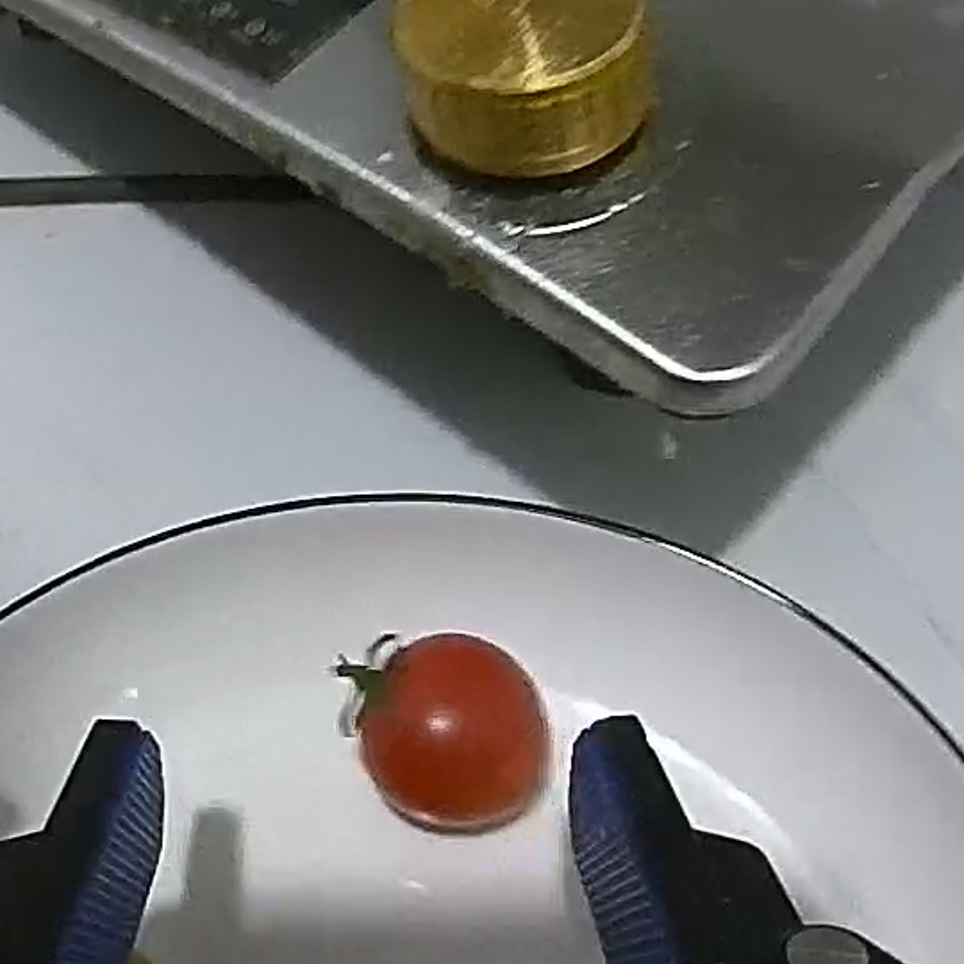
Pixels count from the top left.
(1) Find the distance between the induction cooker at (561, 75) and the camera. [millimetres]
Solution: 145 millimetres
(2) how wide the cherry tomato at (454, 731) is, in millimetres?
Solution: 27 millimetres
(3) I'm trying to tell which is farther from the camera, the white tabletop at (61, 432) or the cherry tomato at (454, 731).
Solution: the white tabletop
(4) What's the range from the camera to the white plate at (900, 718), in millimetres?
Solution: 141 millimetres
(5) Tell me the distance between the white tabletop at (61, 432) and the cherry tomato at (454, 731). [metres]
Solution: 0.114 metres
